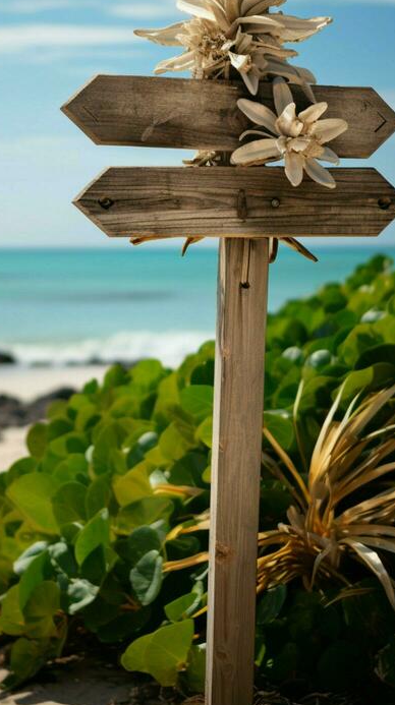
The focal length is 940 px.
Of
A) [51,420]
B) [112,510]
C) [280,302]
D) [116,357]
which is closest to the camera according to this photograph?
[112,510]

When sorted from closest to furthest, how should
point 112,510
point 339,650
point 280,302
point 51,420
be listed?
point 339,650 < point 112,510 < point 51,420 < point 280,302

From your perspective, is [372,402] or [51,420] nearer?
[372,402]

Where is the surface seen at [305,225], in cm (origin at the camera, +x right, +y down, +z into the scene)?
(24, -28, 205)

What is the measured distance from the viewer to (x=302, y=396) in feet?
9.21

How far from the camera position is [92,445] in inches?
135

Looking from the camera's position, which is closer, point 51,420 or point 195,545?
point 195,545

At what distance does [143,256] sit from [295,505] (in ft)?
143

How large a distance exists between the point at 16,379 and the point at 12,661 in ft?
28.2

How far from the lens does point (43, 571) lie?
2.78 meters

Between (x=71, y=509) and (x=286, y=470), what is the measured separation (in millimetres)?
670

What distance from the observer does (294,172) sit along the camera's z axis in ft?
6.38

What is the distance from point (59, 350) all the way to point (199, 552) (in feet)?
43.3

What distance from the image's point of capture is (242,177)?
6.53ft

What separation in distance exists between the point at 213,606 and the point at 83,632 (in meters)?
1.06

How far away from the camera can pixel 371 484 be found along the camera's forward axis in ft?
8.70

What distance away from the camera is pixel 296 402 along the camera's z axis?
2781mm

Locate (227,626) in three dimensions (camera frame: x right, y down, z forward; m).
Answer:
(0.07, 0.60, 2.09)

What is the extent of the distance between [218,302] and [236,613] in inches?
26.9

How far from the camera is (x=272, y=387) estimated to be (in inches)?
118

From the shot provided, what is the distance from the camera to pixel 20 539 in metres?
3.14

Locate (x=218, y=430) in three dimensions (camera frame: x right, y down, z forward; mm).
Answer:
(45, 168, 2044)

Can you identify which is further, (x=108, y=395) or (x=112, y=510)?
(x=108, y=395)
